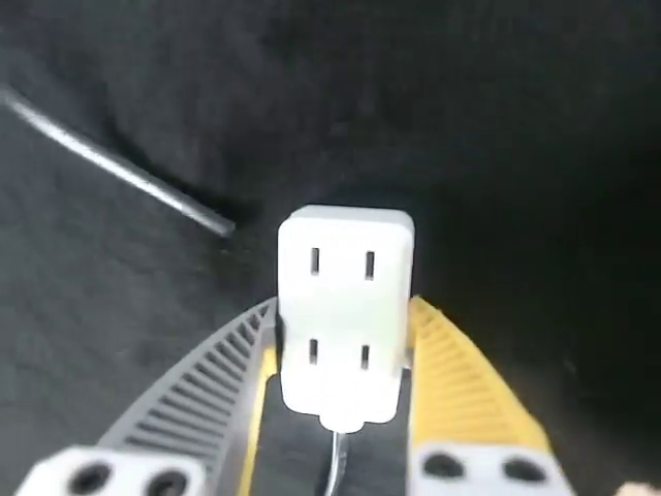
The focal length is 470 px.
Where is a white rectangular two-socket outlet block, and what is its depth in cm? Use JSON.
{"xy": [345, 257], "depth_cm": 9.9}
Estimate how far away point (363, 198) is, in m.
0.121
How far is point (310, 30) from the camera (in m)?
0.115
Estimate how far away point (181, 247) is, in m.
0.140
